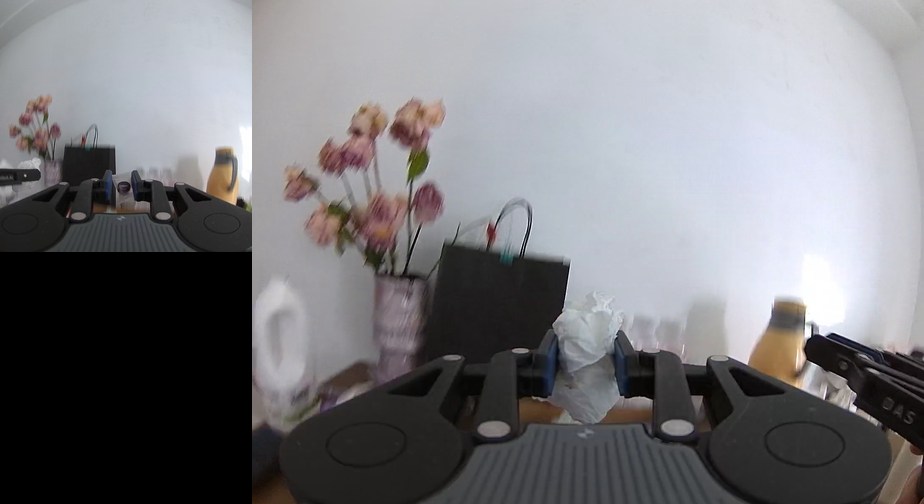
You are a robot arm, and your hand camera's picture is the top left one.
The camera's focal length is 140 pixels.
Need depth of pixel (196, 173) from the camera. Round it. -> That's 0.61m.
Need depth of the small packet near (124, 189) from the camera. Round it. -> That's 0.13m.
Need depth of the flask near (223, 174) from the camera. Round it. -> That's 0.40m.
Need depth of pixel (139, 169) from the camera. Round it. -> That's 0.67m.
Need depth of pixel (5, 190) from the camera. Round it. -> That's 0.40m.
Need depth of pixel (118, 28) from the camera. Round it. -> That's 0.86m.
